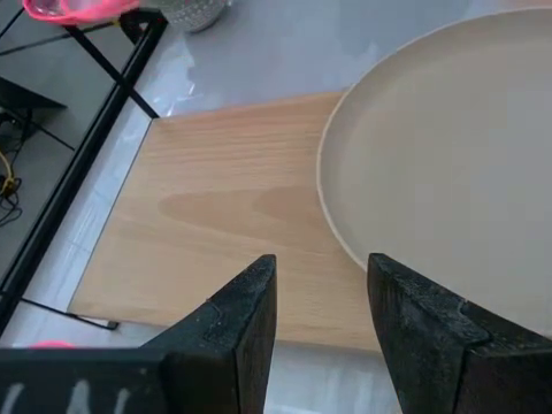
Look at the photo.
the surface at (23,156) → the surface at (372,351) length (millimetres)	2800
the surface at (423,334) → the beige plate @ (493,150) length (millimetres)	188
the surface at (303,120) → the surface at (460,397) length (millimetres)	256
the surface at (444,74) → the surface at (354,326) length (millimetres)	178
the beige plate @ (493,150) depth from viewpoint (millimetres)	217
